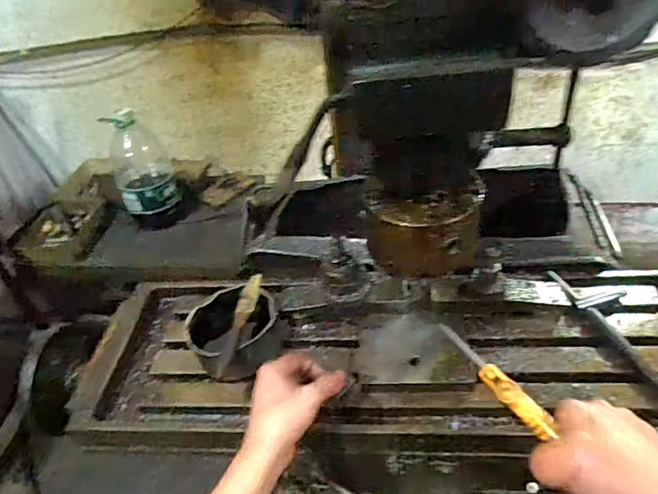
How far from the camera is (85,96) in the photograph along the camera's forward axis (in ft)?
5.760

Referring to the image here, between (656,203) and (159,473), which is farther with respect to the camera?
(656,203)

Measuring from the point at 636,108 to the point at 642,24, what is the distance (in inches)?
61.03

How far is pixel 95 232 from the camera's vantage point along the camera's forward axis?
1.557 m

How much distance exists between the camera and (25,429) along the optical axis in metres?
1.550

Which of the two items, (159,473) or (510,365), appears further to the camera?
(159,473)

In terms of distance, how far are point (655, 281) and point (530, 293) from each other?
208 mm

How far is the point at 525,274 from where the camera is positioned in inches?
26.68

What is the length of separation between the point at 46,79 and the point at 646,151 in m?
2.132

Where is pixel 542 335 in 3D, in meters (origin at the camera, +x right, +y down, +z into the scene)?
(0.264, 0.109, 0.597)

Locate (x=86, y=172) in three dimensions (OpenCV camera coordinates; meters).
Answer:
(-0.889, -0.273, 1.774)

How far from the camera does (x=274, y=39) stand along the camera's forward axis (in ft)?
5.202

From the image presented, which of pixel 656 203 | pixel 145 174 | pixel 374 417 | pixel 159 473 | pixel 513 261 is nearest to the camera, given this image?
pixel 374 417

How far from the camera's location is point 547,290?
1.957 ft

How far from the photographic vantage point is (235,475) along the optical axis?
39.1 cm

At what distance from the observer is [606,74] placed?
5.024ft

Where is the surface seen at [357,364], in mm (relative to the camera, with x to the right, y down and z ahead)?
(34, 141, 582)

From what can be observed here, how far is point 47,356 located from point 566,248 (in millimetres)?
1614

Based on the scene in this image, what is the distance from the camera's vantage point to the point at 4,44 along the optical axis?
169.3cm

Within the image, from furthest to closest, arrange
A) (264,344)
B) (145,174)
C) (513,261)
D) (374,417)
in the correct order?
(145,174), (513,261), (264,344), (374,417)

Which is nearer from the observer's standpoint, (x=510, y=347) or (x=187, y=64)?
(x=510, y=347)

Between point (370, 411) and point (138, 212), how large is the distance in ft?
3.999

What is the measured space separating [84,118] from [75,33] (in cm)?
30.3
